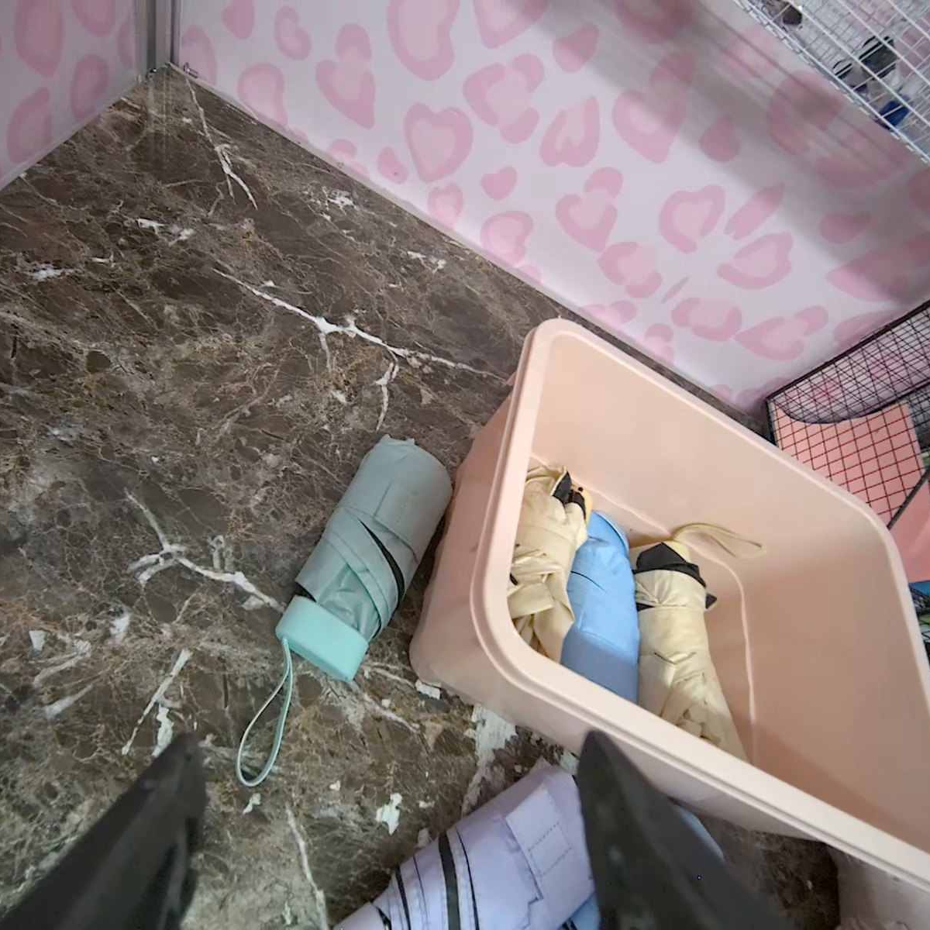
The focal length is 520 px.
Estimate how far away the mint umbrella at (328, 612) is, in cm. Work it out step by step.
Real size ≈ 5.4 cm
Edges: (295, 594), (373, 637)
Size in pixels = √((373 - 295)² + (637 - 594)²) = 89 px
Depth = focal length · real size / size in pixels = 520 · 5.4 / 89 = 31.6 cm
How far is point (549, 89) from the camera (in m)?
0.47
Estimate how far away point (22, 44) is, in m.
0.41
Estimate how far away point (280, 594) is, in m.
0.34
